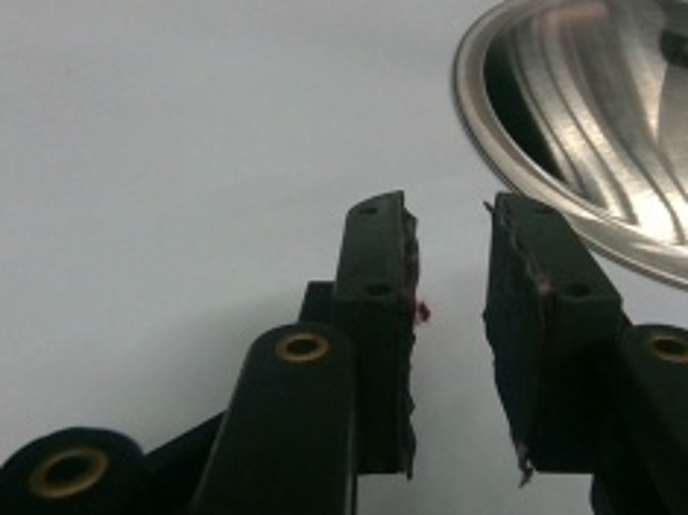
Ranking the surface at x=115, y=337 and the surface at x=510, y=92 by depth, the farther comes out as the surface at x=510, y=92.
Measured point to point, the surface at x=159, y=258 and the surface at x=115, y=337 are 21 millimeters apart.
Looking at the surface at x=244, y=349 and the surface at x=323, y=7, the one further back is the surface at x=323, y=7.
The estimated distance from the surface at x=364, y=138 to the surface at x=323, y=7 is 68 millimeters.
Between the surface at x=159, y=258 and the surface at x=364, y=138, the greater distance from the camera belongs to the surface at x=364, y=138.
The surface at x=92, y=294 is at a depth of 138 millimeters.
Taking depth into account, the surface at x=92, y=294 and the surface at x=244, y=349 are 35 millimeters apart.
